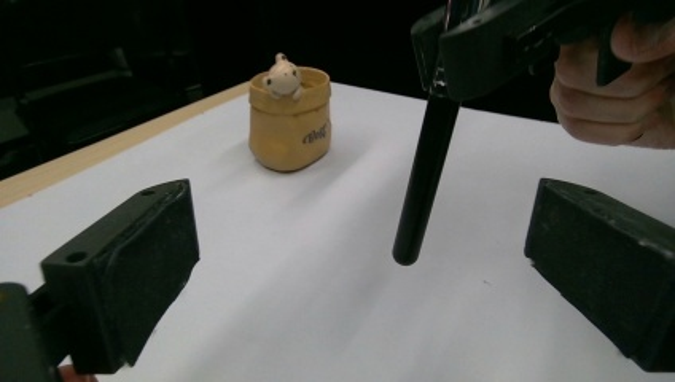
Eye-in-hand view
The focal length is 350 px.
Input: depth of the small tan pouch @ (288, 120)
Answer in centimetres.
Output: Measured from the camera, the small tan pouch @ (288, 120) is 30.5 cm away.
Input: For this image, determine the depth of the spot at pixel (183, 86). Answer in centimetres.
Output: The distance between the lens and the spot at pixel (183, 86) is 138.5 cm.
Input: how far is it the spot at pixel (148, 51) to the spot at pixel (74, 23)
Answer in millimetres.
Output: The direct distance between the spot at pixel (148, 51) and the spot at pixel (74, 23) works out to 358 mm.
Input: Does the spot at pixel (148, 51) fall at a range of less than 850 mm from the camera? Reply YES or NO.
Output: NO
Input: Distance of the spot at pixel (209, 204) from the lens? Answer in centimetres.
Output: Along the camera's viewing axis, the spot at pixel (209, 204) is 29.9 cm out.
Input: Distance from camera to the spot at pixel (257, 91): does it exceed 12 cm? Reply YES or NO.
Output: YES
